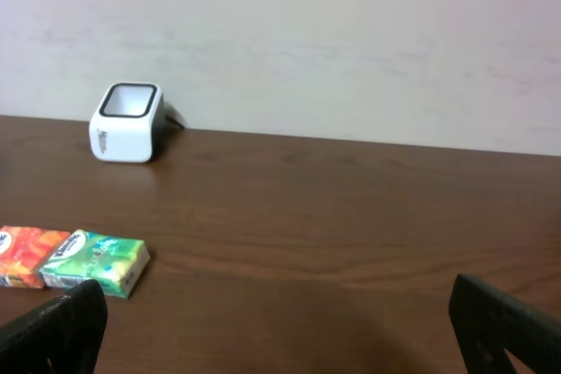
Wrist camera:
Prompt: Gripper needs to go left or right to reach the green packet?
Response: left

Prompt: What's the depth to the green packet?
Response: about 286 mm

